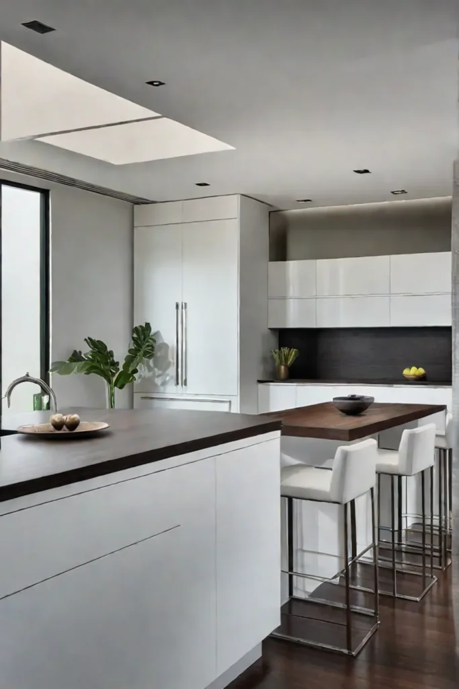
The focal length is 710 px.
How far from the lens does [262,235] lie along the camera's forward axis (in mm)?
6836

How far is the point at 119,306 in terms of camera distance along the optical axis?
6.70 m

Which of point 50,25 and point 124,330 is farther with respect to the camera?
point 124,330

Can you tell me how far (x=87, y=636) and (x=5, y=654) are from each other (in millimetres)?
305

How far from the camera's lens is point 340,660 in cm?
296

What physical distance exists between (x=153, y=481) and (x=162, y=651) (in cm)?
54

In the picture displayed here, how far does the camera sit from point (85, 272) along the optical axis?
621 cm

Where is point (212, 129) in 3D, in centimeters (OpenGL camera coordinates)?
(-10, 134, -442)

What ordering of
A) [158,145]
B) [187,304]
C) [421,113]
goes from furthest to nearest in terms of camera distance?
[187,304], [158,145], [421,113]

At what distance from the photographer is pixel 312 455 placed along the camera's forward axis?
356 cm

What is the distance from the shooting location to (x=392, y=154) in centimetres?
497

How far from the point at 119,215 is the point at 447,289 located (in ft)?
10.0

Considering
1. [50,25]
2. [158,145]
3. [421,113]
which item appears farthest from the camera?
[158,145]

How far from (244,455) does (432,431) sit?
1.68m

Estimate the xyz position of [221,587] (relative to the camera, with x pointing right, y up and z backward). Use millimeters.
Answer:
(-29, -882, -2582)

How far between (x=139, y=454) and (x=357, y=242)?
17.2ft

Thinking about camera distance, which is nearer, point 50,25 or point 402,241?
point 50,25

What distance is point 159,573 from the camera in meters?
2.22

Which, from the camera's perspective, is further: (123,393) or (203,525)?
(123,393)

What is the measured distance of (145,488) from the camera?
2.17 metres

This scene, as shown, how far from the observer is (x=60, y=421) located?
2525 millimetres

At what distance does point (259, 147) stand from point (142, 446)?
308 centimetres

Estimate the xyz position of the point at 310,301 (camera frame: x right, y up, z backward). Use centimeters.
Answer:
(77, 41, -675)
